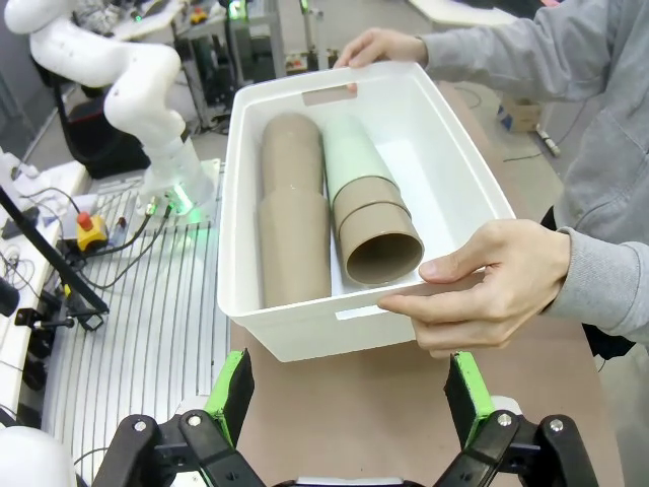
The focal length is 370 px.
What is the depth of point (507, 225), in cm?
21.2
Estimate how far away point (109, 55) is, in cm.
53.2
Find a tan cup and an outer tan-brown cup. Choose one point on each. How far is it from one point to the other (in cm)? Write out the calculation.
Tan cup: at (291, 146), depth ≈ 44.9 cm
Outer tan-brown cup: at (370, 190), depth ≈ 37.7 cm
Difference in the image plane ≈ 11.4 cm
Depth difference = 44.9 - 37.7 = 7.2 cm
Straight-line distance = √(difference in the image plane² + depth difference²) = √(11.4² + 7.2²) = 13.5 cm
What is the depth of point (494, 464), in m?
0.08
